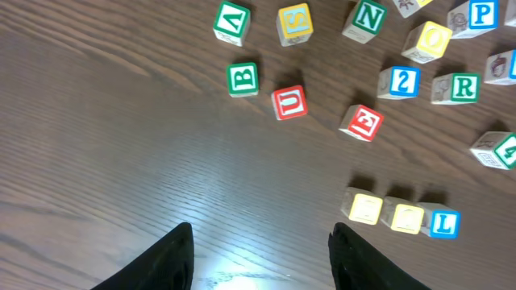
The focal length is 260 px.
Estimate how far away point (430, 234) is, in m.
0.28
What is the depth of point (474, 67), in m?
0.30
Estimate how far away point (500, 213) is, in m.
0.31
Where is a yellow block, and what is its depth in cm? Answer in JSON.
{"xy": [294, 14], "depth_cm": 26.1}
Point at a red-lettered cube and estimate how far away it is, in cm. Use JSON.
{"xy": [363, 121], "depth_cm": 27.1}
